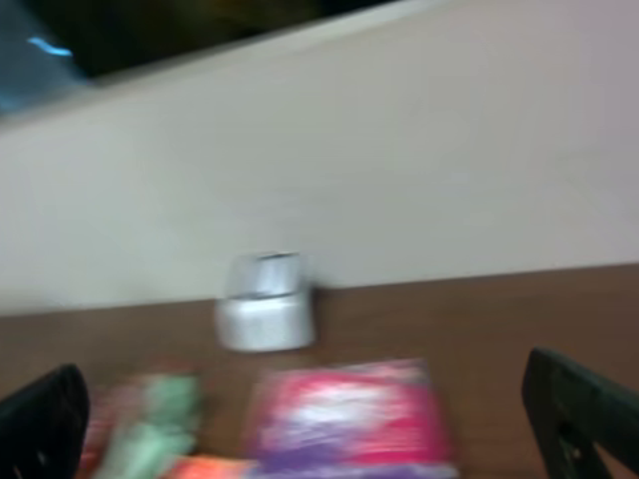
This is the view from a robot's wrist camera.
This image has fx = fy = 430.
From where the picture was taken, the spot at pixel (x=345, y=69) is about 557 mm away.
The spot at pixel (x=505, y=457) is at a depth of 330 mm.
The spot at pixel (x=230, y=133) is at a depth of 618 mm.
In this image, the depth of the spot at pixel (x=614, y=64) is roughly 496 mm.
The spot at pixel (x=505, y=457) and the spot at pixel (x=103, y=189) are 668 mm apart.
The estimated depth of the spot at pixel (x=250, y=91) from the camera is 591 mm.
